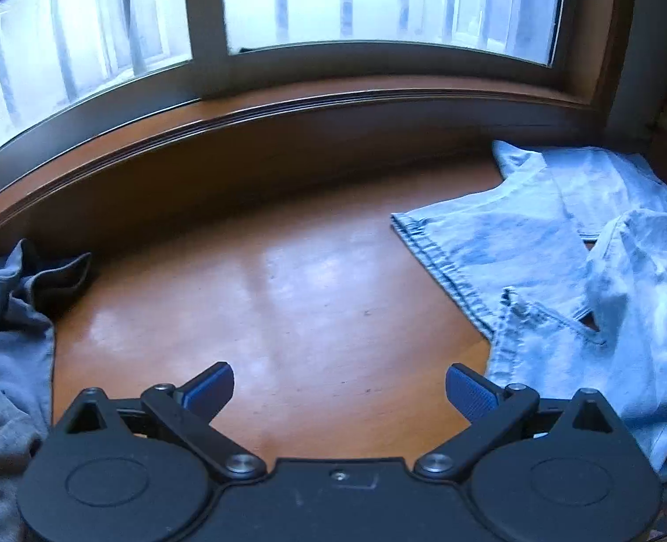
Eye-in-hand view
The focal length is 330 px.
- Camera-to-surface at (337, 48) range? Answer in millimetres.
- 387 mm.
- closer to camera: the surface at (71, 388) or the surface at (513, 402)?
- The surface at (513, 402).
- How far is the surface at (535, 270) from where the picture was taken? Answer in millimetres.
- 281 mm.
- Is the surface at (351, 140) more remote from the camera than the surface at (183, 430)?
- Yep.
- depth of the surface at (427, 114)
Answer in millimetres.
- 396 mm.
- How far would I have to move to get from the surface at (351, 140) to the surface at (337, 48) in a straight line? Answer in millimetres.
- 157 mm.
